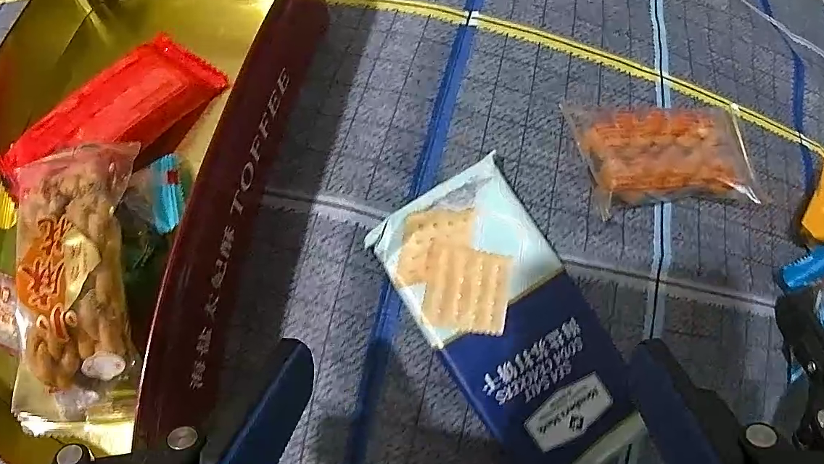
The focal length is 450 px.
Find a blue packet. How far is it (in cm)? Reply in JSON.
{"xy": [475, 271], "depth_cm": 15.0}
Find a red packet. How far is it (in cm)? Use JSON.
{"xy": [161, 84], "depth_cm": 15.4}
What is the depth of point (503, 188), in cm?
16.1
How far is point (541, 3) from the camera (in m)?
0.215
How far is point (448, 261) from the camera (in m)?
0.150
